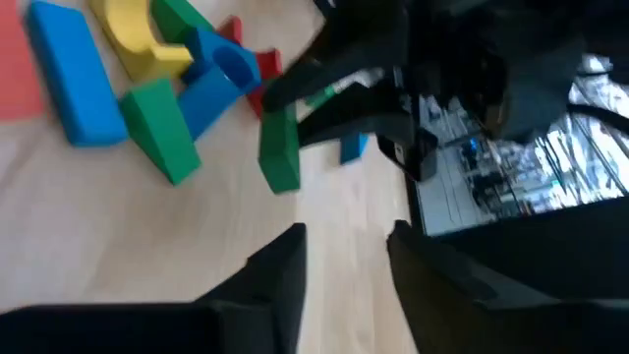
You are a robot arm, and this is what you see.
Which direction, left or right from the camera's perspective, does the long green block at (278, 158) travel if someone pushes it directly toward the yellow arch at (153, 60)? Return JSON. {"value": "left"}
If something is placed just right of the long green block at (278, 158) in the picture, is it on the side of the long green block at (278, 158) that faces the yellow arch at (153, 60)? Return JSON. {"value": "no"}
